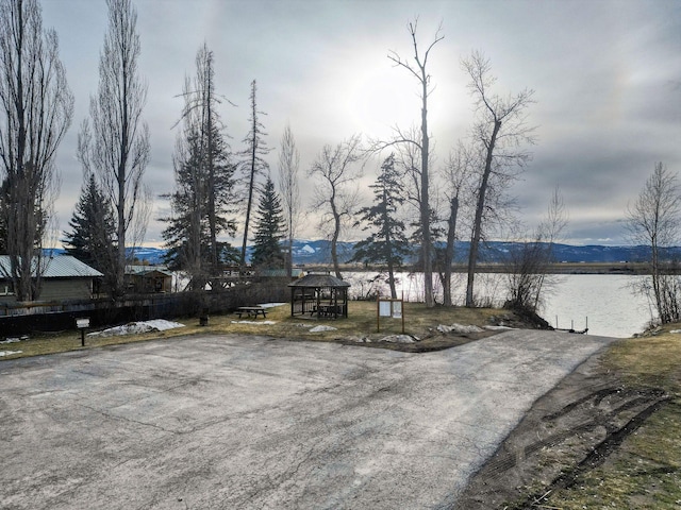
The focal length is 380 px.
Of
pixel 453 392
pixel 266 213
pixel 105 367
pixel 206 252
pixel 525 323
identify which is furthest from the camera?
pixel 266 213

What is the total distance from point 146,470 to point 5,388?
16.1 feet

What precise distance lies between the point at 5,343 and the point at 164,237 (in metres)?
21.0

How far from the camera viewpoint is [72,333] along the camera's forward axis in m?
14.0

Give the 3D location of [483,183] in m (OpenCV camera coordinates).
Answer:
(7.73, -3.88, 20.59)

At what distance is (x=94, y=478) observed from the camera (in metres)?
3.67

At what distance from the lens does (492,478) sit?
3.63 meters

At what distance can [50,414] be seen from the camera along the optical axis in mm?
5406

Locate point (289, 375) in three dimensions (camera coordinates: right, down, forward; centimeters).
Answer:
(-101, 241, 761)

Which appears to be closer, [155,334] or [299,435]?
[299,435]

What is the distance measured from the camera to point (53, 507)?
3.20 m

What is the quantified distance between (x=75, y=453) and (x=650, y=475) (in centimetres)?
590

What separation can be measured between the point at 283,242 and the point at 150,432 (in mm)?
31819

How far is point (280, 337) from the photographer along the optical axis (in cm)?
1232

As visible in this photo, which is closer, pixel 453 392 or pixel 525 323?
pixel 453 392

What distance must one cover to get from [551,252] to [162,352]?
860 inches

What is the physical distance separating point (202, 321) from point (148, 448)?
37.1 ft

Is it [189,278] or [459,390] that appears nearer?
[459,390]

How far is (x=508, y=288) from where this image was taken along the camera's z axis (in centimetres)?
2308

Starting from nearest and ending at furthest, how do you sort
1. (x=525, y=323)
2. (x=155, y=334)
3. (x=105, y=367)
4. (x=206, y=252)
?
(x=105, y=367) → (x=155, y=334) → (x=525, y=323) → (x=206, y=252)

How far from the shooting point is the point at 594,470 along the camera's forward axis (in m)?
3.74

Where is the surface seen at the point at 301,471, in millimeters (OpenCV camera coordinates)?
(-385, 2144, 3777)

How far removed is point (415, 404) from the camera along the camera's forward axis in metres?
5.81
